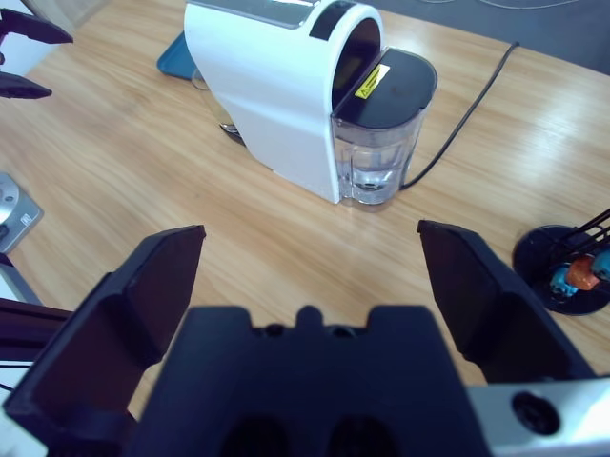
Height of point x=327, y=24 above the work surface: 21.9cm.
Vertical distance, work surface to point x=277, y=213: 0.0cm.
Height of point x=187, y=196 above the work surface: 0.0cm.
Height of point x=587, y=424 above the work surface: 31.2cm.
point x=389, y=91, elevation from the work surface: 16.6cm.
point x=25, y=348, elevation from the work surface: 13.7cm.
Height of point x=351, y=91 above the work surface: 16.7cm.
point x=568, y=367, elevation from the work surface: 29.9cm.
